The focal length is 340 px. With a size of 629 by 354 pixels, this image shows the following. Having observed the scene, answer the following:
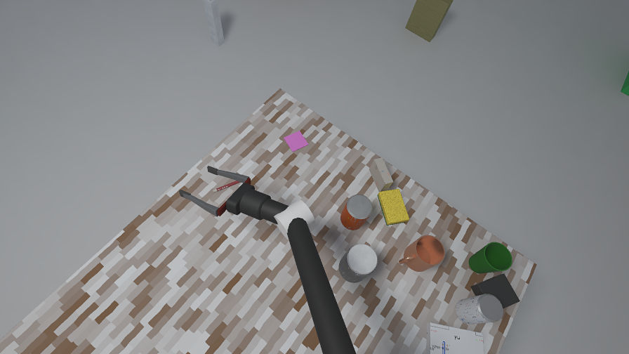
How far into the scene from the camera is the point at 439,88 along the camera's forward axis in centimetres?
247.2

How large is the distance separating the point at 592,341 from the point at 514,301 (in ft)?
4.50

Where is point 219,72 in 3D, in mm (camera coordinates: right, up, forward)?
(-659, 722, 2326)

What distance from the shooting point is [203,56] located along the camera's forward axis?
237.6 cm

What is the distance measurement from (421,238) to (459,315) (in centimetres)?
22.7

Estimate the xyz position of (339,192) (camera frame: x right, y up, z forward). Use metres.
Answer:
(0.079, -0.048, 1.065)

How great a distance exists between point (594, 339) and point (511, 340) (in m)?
0.47

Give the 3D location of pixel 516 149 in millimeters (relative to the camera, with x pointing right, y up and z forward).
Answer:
(1379, 190, 2296)

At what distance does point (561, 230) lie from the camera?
2.06m

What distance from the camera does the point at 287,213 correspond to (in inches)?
27.04

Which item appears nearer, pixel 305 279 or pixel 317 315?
pixel 317 315

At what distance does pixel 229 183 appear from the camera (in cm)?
103.0

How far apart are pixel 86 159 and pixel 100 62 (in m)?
0.75

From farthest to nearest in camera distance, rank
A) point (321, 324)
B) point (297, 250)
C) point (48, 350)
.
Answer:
1. point (48, 350)
2. point (297, 250)
3. point (321, 324)

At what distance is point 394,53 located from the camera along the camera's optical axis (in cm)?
258.4

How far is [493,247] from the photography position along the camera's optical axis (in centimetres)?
95.4

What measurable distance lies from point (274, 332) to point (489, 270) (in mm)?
605

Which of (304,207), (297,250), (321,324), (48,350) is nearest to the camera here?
(321,324)

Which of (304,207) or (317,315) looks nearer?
(317,315)

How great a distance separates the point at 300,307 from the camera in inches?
35.54

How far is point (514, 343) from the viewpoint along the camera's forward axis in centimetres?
174.0

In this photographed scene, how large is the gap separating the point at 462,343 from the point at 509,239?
1.35 metres
